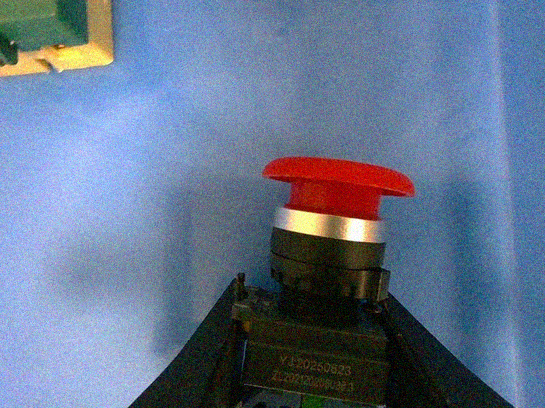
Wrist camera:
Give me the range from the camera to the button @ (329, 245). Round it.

About 3 inches

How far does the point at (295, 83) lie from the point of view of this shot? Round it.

About 5 inches

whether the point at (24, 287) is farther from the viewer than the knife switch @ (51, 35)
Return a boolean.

True

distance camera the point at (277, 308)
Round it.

About 3 inches

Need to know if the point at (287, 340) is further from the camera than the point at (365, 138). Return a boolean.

False

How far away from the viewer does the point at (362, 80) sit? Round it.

About 5 inches

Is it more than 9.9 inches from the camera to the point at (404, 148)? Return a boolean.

False

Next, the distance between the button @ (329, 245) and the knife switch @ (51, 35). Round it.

About 4 inches

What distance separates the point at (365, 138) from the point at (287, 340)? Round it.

About 3 inches

